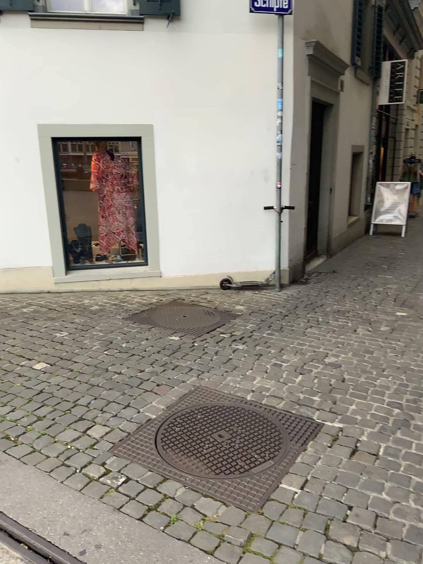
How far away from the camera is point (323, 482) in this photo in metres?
2.01

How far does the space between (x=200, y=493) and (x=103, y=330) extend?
86.0 inches

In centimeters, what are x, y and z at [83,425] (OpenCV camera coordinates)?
(-67, 79, 248)

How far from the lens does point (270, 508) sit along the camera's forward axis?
1.86 m

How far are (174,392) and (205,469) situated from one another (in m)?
0.78

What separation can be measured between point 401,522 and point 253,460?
660mm

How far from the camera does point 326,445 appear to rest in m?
2.30

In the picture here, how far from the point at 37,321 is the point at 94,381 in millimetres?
1441

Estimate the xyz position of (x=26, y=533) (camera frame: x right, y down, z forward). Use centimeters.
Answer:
(-68, 95, 173)

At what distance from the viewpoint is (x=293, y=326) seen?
13.6 feet

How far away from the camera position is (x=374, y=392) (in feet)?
9.53

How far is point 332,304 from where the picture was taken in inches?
192

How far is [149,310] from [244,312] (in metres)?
0.93

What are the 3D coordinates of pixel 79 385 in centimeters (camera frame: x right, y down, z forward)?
(-81, 68, 291)

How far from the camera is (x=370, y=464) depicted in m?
2.13

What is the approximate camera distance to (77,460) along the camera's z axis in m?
2.18

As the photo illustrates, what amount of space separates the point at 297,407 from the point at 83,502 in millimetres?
1291

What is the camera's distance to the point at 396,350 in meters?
3.62
